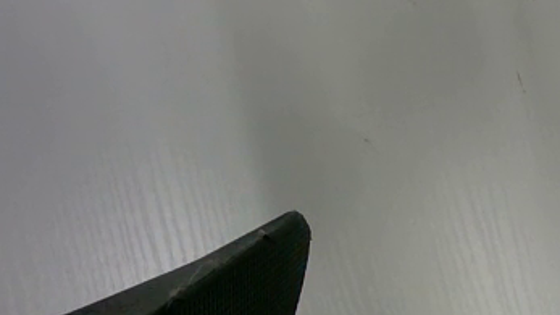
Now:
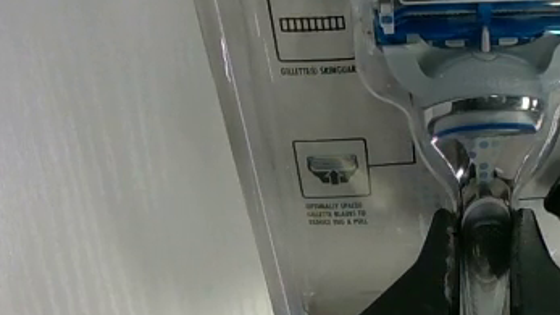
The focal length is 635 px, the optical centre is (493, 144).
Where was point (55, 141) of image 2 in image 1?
[421, 201]
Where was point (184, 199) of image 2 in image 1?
[509, 236]
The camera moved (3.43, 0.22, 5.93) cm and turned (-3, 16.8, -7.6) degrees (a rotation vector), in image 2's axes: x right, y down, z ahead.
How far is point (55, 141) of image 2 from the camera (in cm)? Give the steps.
In image 1: (421, 201)
Lens distortion: too large to triangulate
Estimated depth ≈ 23.1 cm
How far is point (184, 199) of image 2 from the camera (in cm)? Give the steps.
In image 1: (509, 236)
Lens distortion: small
Without the rotation = (509, 236) rotated by (3, -16.8, 7.6) degrees = (309, 194)
Disparity in x = 309 − 184 = 125 px
Pixels from centre = 309 − 493 = -184 px
Depth = (focal length × move right − pixels from centre × move ahead) ÷ disparity = (635 × 3.43 − (-184) × 5.93) ÷ 125 = (2178.05 − (-1091.12)) ÷ 125 = 3269.17 ÷ 125 = 26.2 cm
